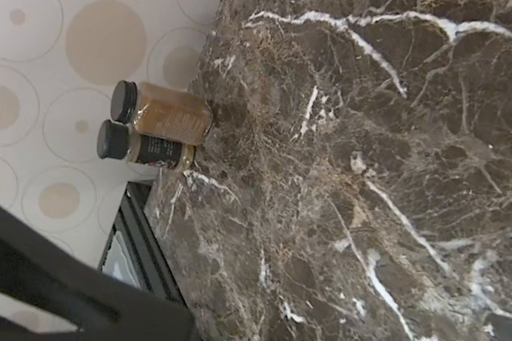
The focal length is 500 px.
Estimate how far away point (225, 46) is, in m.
0.56
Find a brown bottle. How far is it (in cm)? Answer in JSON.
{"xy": [162, 113], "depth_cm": 53.2}
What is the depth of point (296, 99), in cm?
43.4
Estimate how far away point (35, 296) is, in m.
0.12
